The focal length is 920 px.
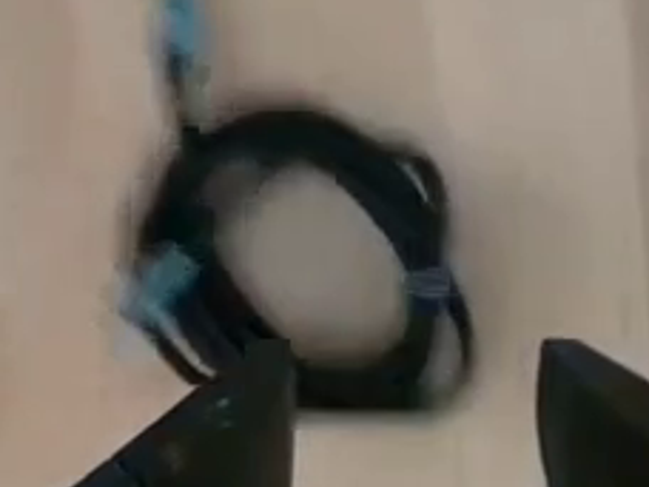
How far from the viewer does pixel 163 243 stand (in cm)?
23.6

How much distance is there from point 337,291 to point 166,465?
0.542 ft

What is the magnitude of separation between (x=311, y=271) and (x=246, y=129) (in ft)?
0.13

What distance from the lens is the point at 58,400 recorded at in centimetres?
25.7

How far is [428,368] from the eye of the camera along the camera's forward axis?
0.22 meters

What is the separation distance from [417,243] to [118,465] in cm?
15.6

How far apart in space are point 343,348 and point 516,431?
4.8 cm

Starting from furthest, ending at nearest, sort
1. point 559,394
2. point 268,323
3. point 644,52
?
point 268,323 → point 644,52 → point 559,394

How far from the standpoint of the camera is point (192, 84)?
0.24 m

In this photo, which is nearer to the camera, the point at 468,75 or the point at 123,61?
the point at 468,75

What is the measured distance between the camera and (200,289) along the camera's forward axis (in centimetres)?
23.6

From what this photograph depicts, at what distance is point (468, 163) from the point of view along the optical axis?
0.745ft

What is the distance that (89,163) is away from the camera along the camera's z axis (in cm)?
25.1

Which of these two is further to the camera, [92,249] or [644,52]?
[92,249]

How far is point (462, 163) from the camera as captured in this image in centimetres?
22.8

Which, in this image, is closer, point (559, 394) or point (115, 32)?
point (559, 394)

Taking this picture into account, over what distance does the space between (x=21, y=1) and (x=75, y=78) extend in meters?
0.03

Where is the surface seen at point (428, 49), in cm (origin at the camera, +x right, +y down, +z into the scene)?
(2.6, -4.8, 22.8)

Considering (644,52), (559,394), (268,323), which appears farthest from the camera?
(268,323)

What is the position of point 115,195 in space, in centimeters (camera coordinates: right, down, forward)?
(-5.6, -1.3, 25.0)

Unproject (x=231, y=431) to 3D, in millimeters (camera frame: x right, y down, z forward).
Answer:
(-8, 16, 77)

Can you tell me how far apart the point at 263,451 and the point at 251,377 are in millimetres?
11

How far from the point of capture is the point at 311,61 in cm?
23.5
